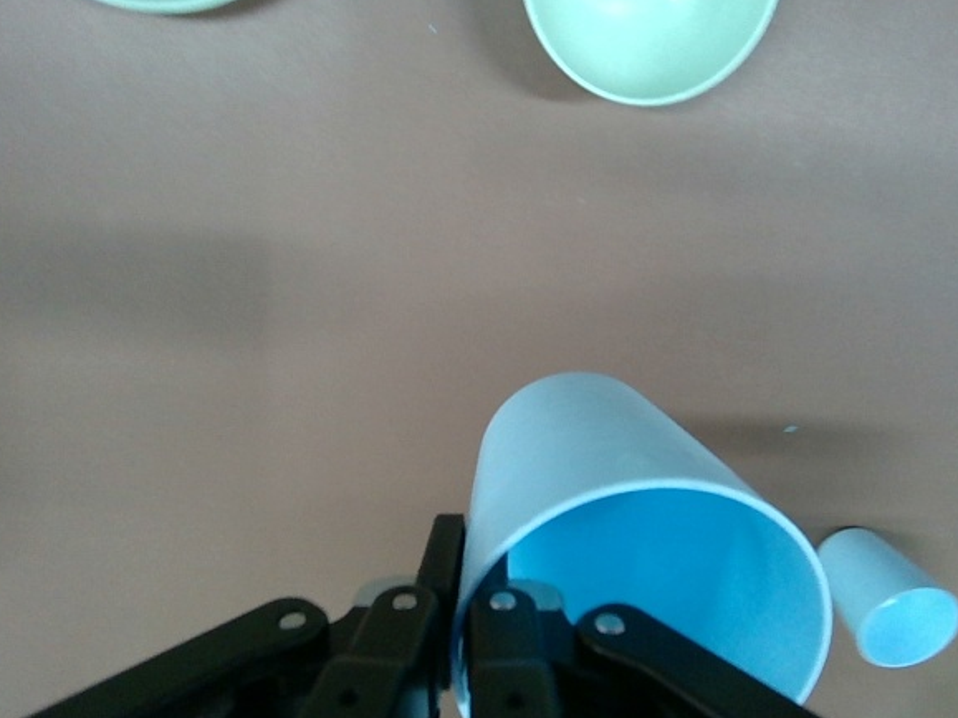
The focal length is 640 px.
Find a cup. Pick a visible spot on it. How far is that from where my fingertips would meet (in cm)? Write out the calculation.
Where the fingertips would meet: at (469, 575), depth ≈ 16.4 cm
Cup: at (899, 616), depth ≈ 47.1 cm
Ahead = object depth - fingertip depth = 47.1 - 16.4 = 30.7 cm
Right of the fingertips ≈ 29.9 cm
Down from the fingertips ≈ 14.8 cm
Distance = √(ahead² + right² + down²) = √(30.7² + 29.9² + 14.8²) = 45.3 cm
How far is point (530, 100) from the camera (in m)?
0.386
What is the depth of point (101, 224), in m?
0.390
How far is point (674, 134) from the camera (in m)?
0.401
